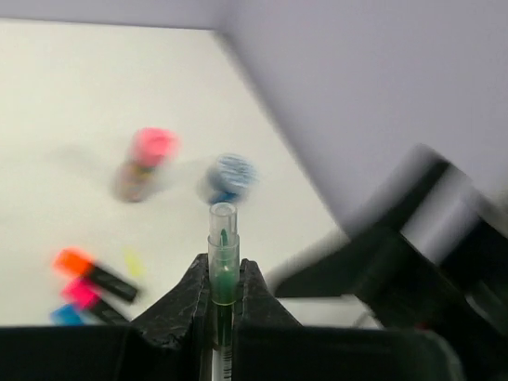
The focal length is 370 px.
Input: Quick sanity check: is the pen at (223, 238) closer than 2 cm to the end effector tips? (yes/no)
Output: no
